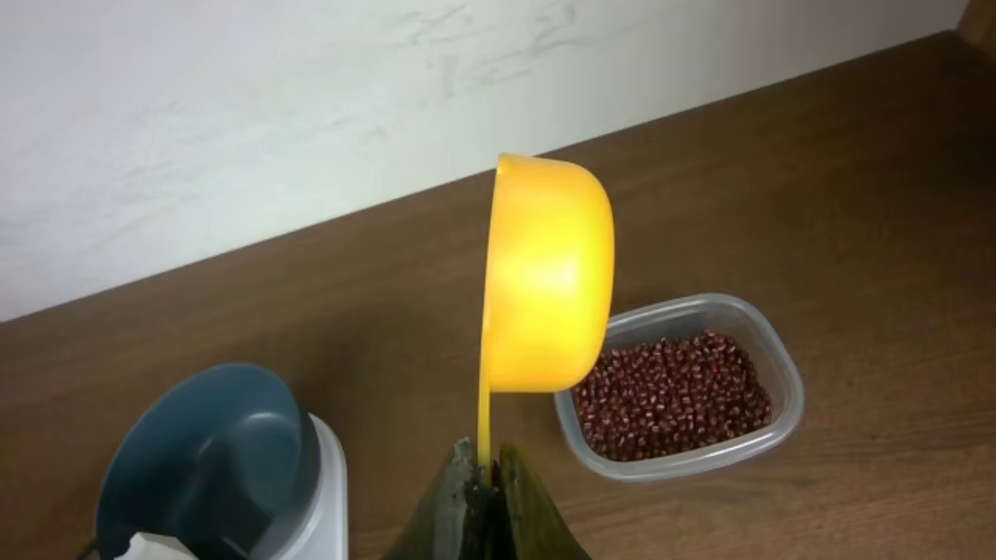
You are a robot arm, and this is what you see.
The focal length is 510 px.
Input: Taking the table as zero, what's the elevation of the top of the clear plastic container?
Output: 3.0 in
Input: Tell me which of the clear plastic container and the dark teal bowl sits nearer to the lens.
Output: the clear plastic container
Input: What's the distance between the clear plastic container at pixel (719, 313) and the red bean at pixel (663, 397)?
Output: 3.0 in
